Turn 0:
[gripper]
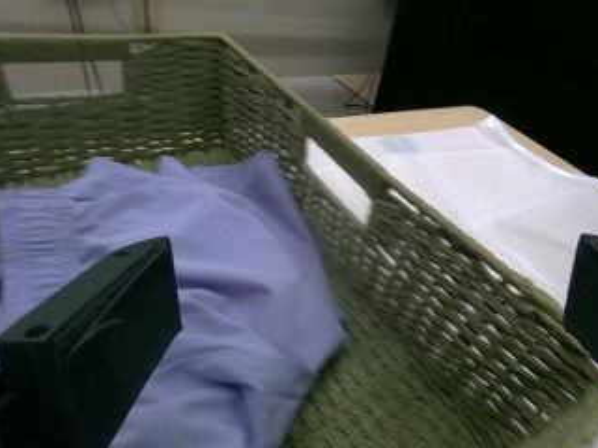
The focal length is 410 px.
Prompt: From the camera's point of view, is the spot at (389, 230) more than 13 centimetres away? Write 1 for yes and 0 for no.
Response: 1

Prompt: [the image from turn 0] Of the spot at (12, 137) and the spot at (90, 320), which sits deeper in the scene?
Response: The spot at (12, 137)

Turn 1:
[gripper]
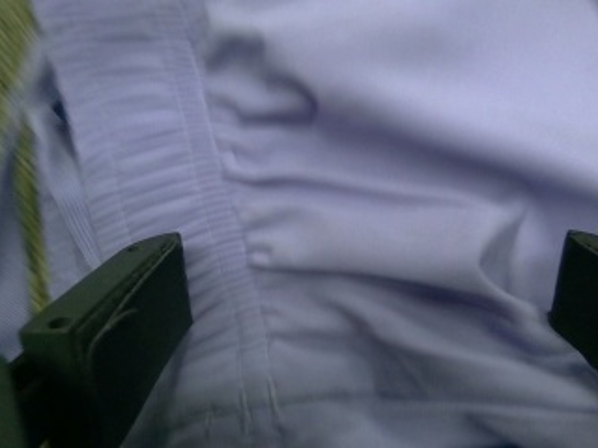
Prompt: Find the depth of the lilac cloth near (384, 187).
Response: About 12.2 centimetres

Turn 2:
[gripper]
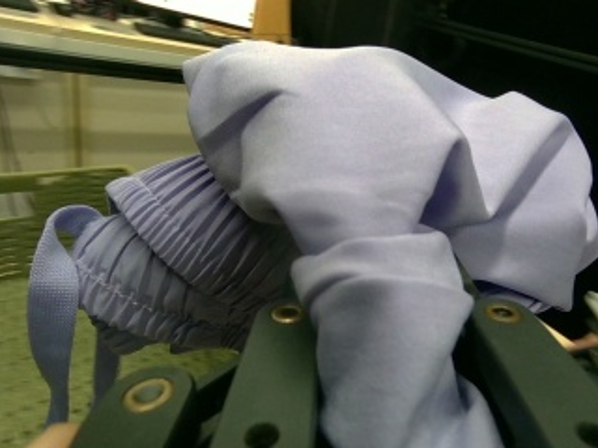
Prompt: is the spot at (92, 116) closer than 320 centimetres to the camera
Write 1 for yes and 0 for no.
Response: 1

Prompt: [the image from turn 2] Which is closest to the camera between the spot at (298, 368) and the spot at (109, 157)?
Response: The spot at (298, 368)

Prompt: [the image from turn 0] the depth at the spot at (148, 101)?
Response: About 36.5 centimetres

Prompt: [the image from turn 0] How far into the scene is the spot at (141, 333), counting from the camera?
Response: About 8.3 centimetres

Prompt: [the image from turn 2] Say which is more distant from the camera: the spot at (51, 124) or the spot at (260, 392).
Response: The spot at (51, 124)

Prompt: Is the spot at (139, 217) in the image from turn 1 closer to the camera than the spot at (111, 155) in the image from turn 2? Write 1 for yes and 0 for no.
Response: 1

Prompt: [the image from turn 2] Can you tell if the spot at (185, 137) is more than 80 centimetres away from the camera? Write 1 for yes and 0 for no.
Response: 1

